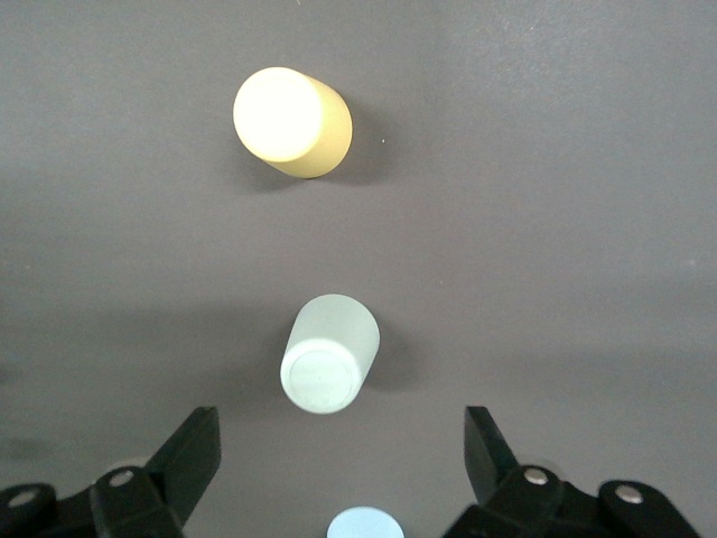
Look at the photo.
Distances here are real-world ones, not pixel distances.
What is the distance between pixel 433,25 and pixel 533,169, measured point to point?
around 13 cm

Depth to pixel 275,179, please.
around 35 cm

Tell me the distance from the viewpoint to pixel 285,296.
around 38 cm

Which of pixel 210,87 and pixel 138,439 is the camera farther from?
pixel 138,439

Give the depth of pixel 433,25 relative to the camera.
around 32 cm

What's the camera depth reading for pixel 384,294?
around 37 cm

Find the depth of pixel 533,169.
around 34 cm

